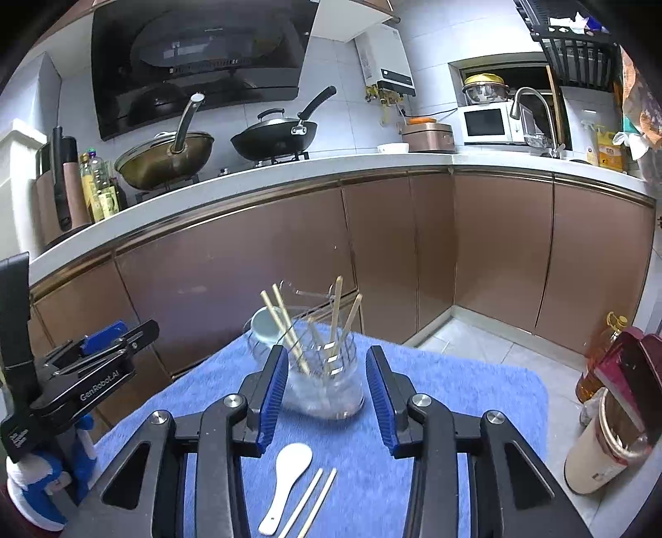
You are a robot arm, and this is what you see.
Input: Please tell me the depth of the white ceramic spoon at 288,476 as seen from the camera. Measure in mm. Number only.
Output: 238
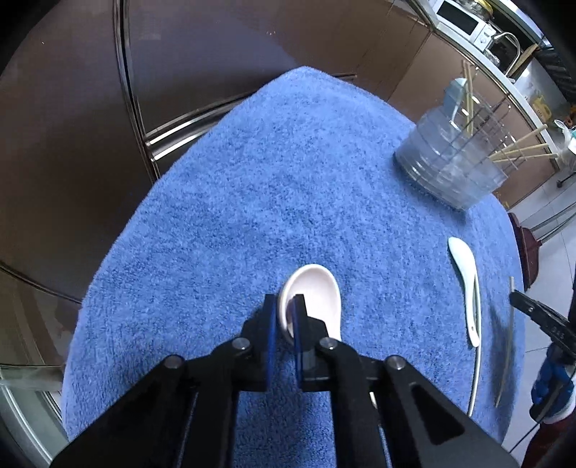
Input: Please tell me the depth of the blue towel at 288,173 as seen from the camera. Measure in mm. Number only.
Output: 179
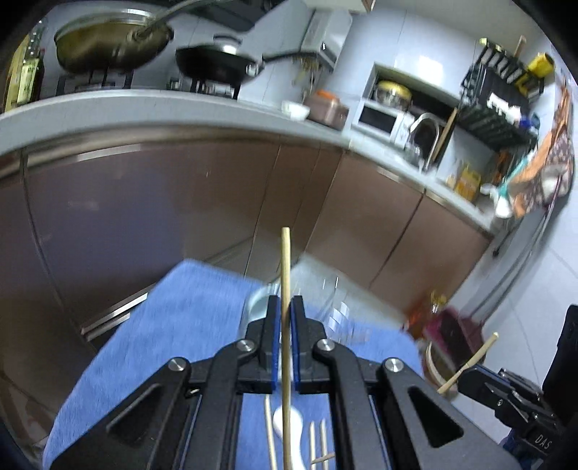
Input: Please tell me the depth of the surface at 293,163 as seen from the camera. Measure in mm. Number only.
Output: 668
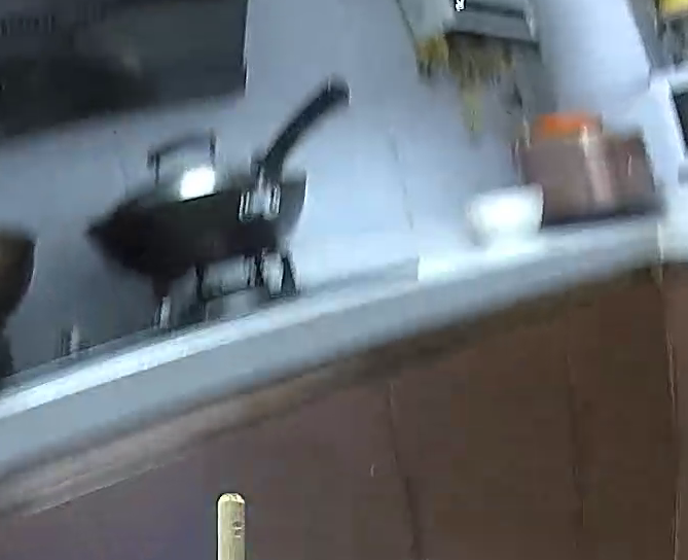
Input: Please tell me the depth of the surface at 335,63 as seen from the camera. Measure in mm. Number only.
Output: 1351
